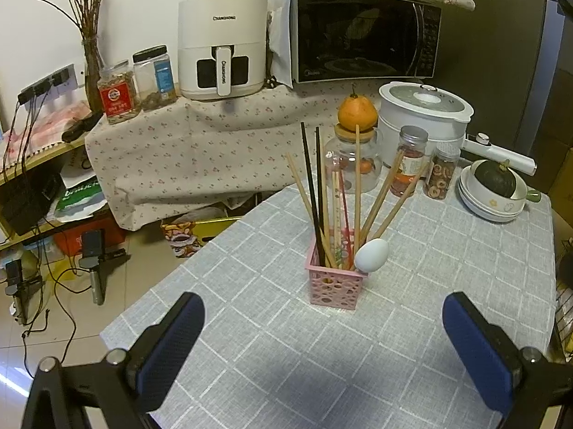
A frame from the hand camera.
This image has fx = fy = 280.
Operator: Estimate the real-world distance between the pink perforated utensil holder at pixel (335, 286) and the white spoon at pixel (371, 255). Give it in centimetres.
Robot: 9.2 cm
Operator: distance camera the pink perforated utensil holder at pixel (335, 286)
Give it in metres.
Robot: 0.367 m
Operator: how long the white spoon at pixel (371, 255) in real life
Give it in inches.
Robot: 1.8 in
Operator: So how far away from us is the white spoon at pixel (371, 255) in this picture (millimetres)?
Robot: 300 mm
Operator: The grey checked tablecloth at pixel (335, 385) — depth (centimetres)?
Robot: 31.5 cm
